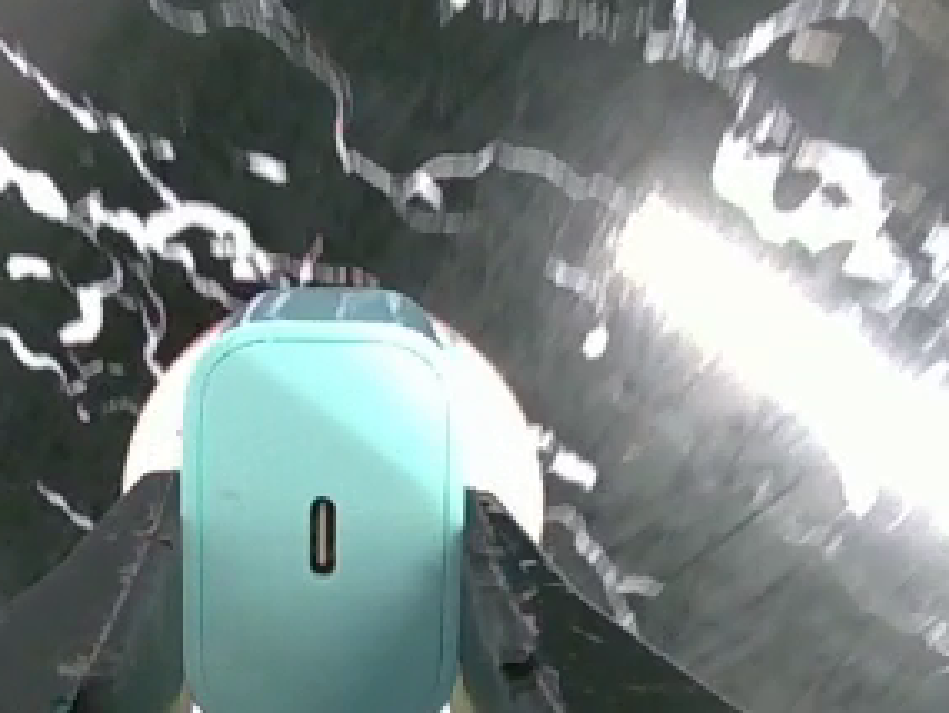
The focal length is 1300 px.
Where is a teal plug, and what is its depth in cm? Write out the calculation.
Position in the image: (324, 431)
Endpoints: (184, 514), (461, 514)
Size in pixels = 461 − 184 = 277 px
Actual size ≈ 2.7 cm
Distance from the camera = focal length × actual size / size in pixels = 1300 × 2.7 / 277 = 12.7 cm
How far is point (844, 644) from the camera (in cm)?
32.5
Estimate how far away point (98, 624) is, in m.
0.10
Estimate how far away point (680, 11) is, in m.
0.33
